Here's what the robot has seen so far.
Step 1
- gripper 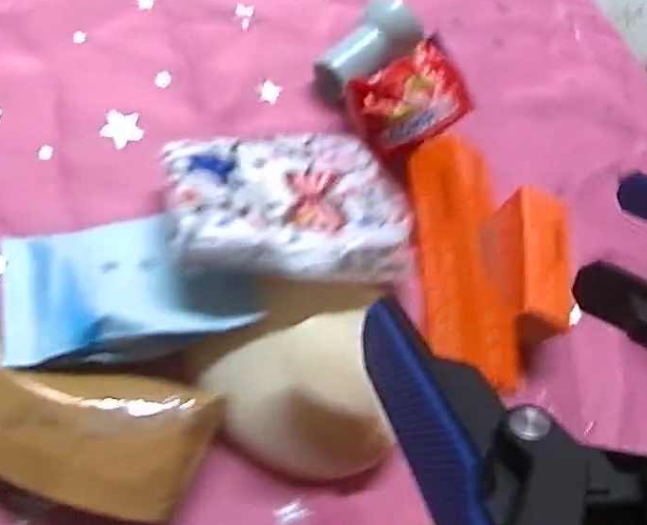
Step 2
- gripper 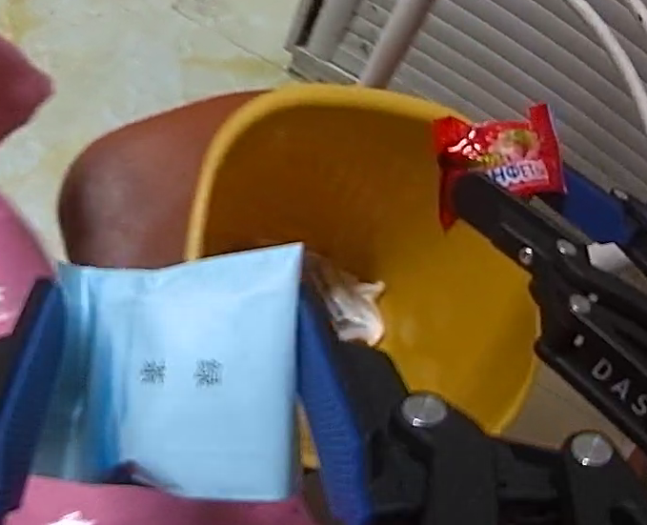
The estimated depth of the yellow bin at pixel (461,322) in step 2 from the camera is 470 millimetres.
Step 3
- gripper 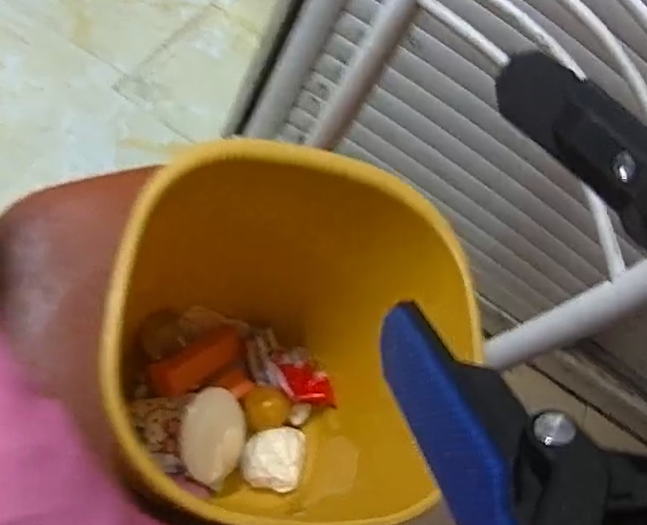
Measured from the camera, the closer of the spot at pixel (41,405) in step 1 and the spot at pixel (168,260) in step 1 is the spot at pixel (41,405) in step 1.
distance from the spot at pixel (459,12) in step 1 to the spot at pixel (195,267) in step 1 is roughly 228 millimetres
